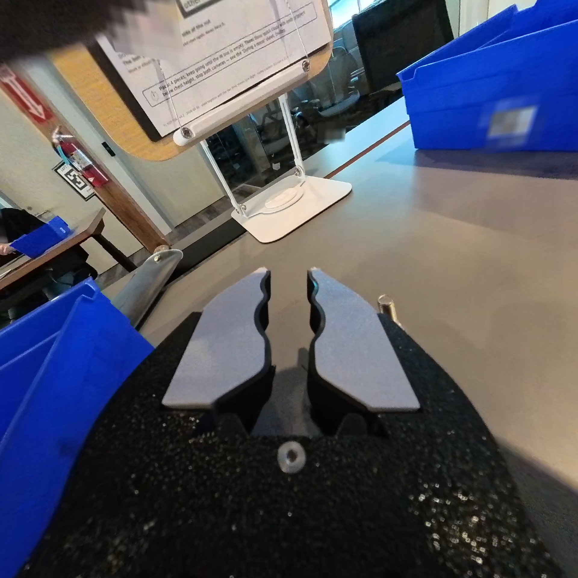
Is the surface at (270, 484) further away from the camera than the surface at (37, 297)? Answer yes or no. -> no
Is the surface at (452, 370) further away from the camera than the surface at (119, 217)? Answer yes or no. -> no
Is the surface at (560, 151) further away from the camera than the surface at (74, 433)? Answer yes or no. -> yes
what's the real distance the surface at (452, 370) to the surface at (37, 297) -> 225.3 centimeters
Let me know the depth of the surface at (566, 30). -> 18.9 centimeters
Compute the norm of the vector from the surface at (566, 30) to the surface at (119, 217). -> 252.3 centimeters
